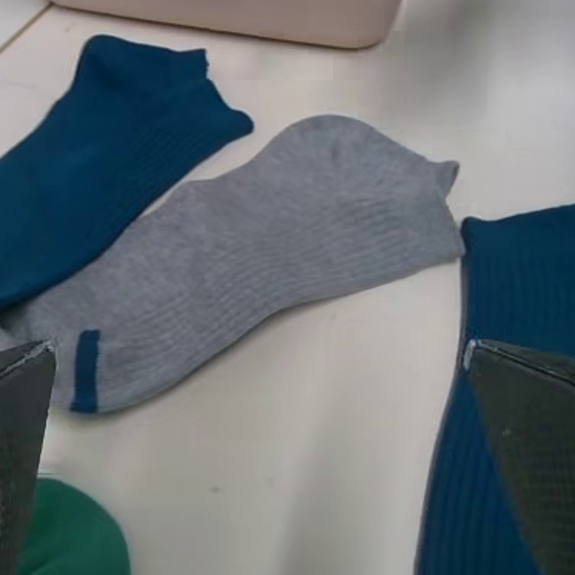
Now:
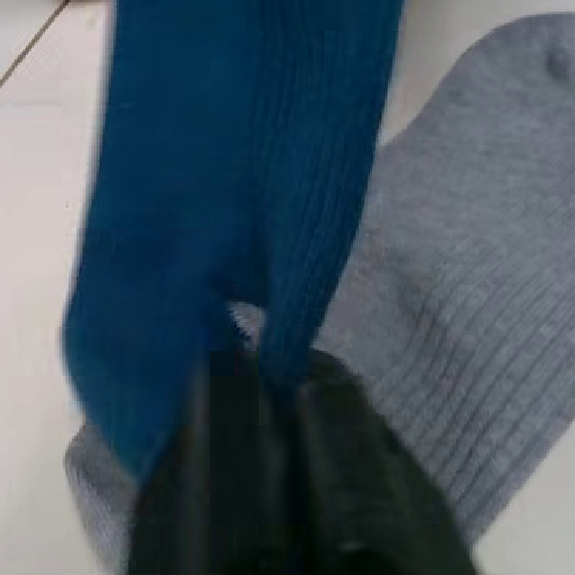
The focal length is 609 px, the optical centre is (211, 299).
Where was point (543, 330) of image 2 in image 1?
[246, 291]
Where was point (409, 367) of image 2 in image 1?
[180, 298]
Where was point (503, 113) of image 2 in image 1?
[295, 171]
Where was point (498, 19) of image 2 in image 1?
[327, 108]
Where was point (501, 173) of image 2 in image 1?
[277, 207]
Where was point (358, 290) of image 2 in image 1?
[171, 254]
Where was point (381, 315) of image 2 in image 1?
[177, 270]
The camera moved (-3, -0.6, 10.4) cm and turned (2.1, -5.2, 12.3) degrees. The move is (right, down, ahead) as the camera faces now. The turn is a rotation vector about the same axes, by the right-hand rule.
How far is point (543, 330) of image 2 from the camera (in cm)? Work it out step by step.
In image 1: (246, 291)
Lens distortion: small
Corrected for the turn = (246, 291) rotated by (-2.1, 5.2, -12.3) degrees = (301, 300)
Shift in x = 301 - 543 = -242 px
Pixels from centre = 301 - 211 = 90 px
Depth = (focal length * move right - pixels from centre * move ahead) / shift = (609 * (-3) - 90 * 10.4) / (-242) = (-1827 - 936) / (-242) = -2763 / (-242) = 11.4 cm
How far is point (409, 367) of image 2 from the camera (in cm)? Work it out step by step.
In image 1: (180, 298)
Lens distortion: small
Corrected for the turn = (180, 298) rotated by (-2.1, 5.2, -12.3) degrees = (238, 321)
Shift in x = 238 - 409 = -171 px
Pixels from centre = 238 - 211 = 27 px
Depth = (focal length * move right - pixels from centre * move ahead) / shift = (609 * (-3) - 27 * 10.4) / (-171) = (-1827 - 280.8) / (-171) = -2107.8 / (-171) = 12.3 cm
